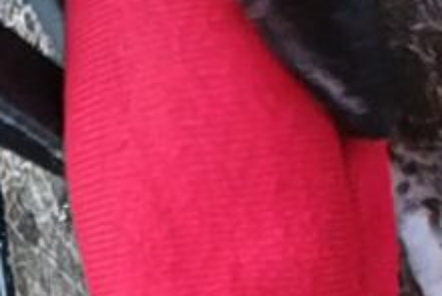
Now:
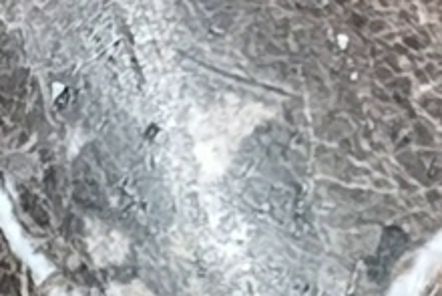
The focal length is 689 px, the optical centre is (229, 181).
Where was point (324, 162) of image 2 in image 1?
out of view
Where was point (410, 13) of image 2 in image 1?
out of view
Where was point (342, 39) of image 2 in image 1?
out of view
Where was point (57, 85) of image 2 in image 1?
out of view
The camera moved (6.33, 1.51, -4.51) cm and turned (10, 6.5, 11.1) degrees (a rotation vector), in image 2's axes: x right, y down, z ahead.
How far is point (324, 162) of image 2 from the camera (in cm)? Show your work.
Match in image 1: out of view, so can't triangulate
Depth ≈ 10.3 cm
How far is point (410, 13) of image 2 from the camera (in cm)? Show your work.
Match in image 1: out of view, so can't triangulate
Depth ≈ 10.0 cm
